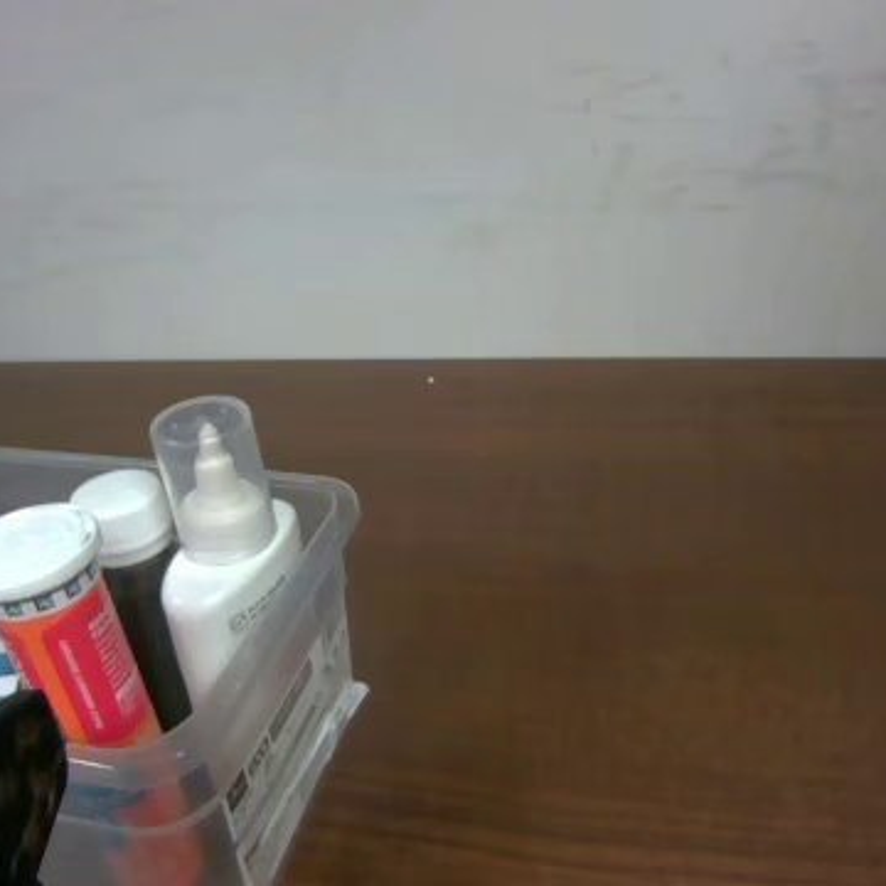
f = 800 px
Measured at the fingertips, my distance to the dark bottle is 19.5 cm.
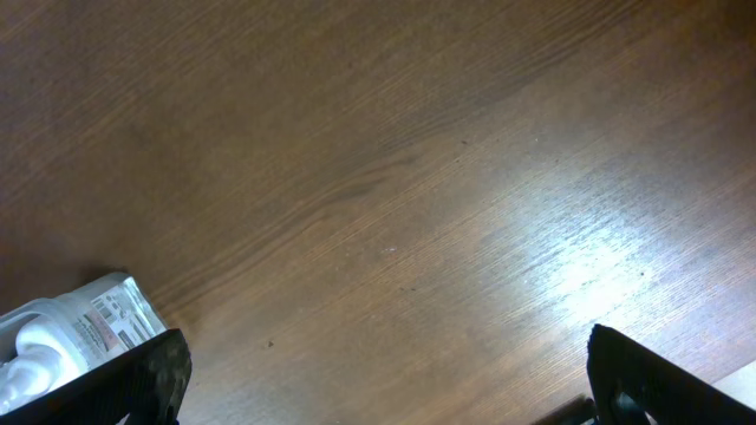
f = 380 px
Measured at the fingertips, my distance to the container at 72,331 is 28.4 cm.
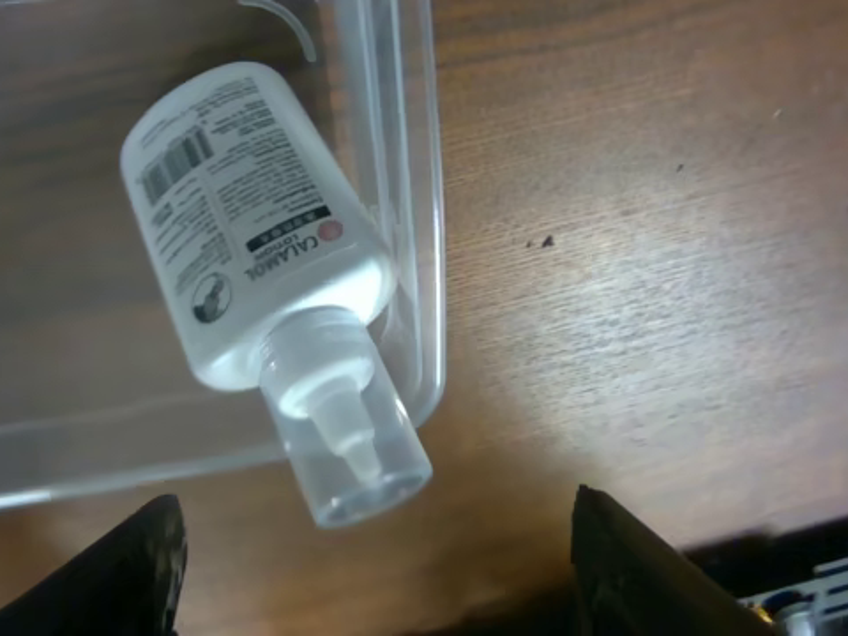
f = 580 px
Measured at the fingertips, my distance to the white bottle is 7.3 cm.
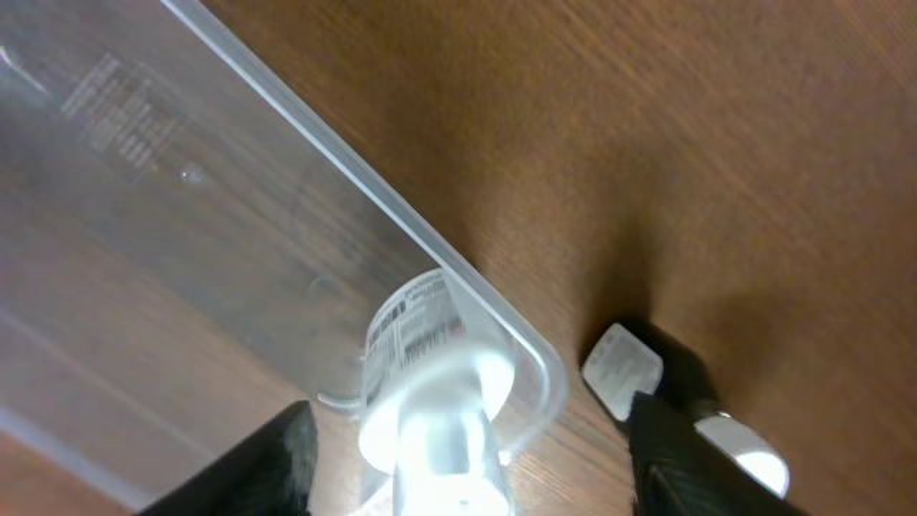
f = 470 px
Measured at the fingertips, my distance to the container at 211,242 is 18.5 cm.
